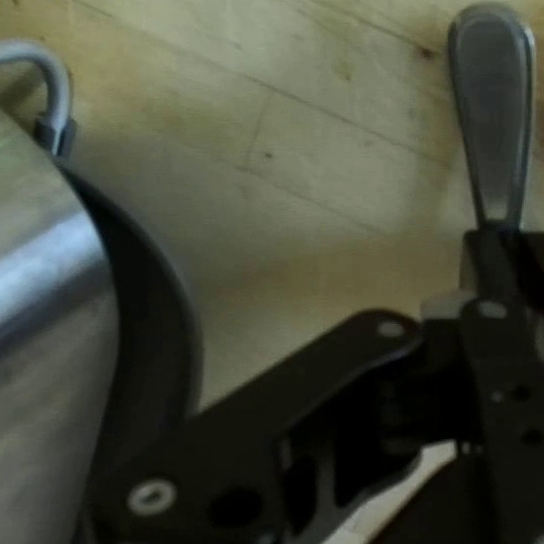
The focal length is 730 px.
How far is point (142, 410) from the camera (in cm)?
15.3
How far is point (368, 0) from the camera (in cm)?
16.3
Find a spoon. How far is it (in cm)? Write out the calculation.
Position in the image: (496, 111)
Edge pixels: (458, 116), (534, 116)
Apparent size = 534 - 458 = 76 px
True size ≈ 1.7 cm
Depth = focal length × true size / apparent size = 730 × 1.7 / 76 = 16.3 cm
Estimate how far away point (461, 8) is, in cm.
16.0
